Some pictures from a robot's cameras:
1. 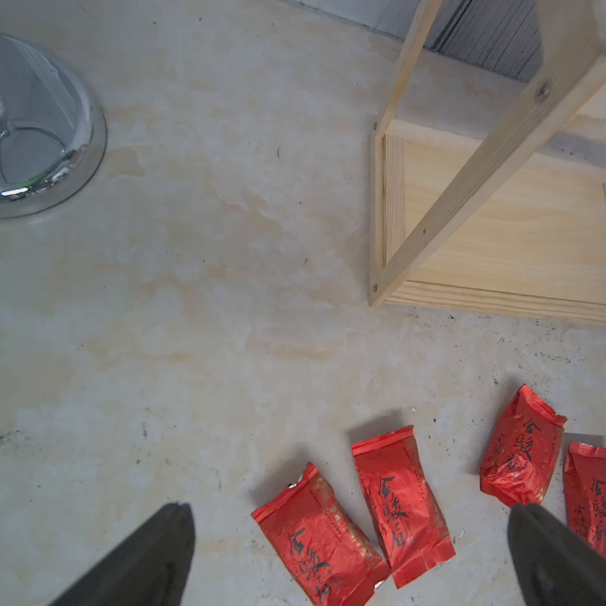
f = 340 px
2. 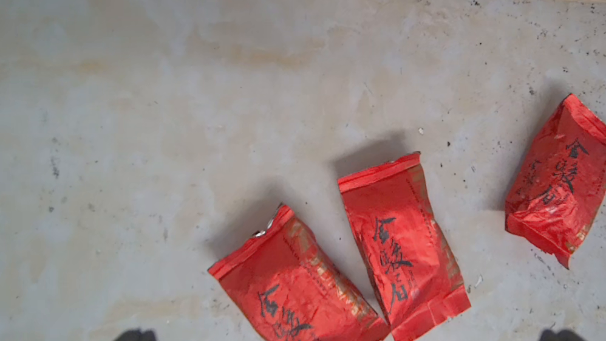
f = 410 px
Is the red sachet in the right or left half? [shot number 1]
right
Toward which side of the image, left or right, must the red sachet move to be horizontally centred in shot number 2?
left
